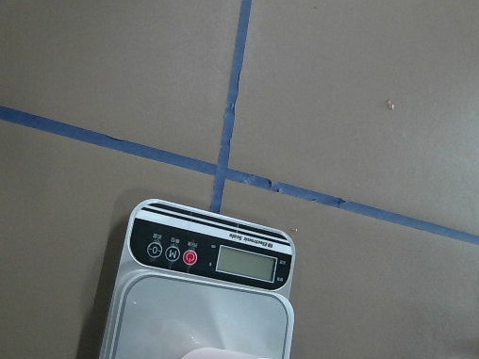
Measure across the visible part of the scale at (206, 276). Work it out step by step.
Real size ≈ 14.6 cm
Opposite edges: (109, 315), (288, 354)
Apparent size = √((288 − 109)² + (354 − 315)²) = 183 px
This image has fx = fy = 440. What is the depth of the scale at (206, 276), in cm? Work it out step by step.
Distance = focal length × real size / apparent size = 440 × 14.6 / 183 = 35.1 cm
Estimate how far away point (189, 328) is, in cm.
32.3
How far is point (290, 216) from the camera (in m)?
0.401
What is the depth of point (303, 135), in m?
0.413
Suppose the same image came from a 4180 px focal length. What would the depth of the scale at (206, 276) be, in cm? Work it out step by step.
Distance = focal length × real size / apparent size = 4180 × 14.6 / 183 = 333.5 cm
